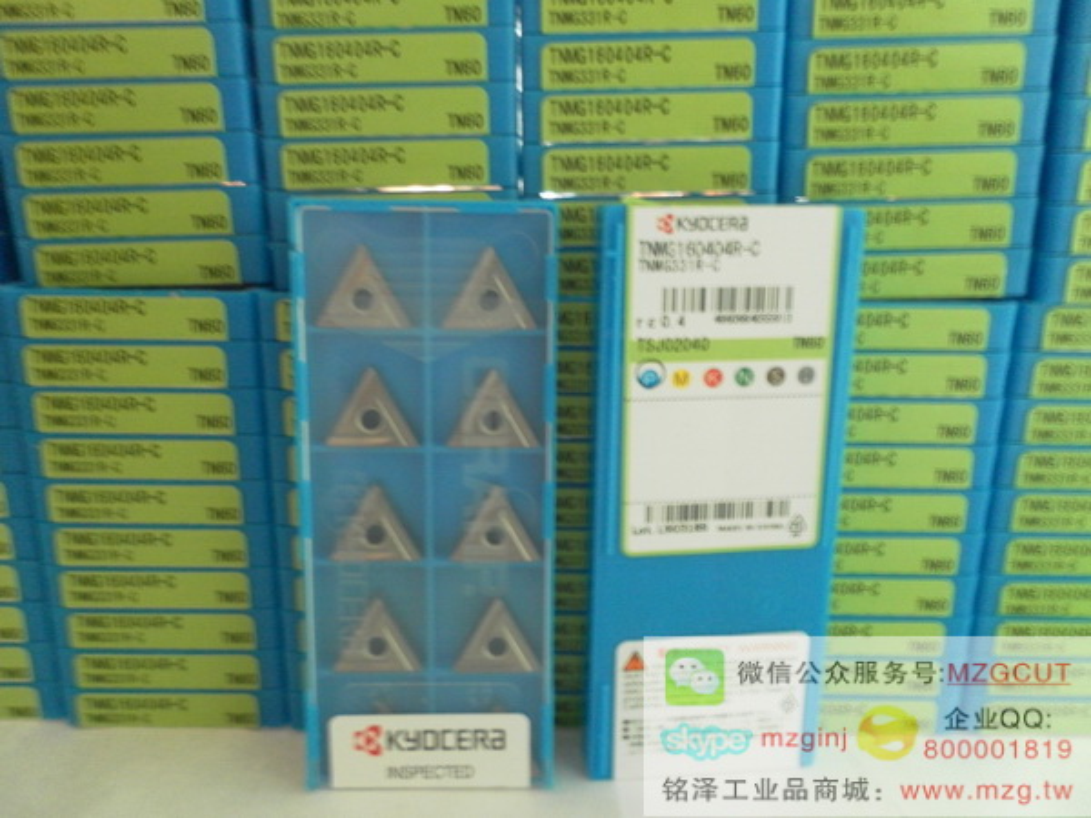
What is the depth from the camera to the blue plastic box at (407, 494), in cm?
15.6
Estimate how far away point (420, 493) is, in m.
0.151
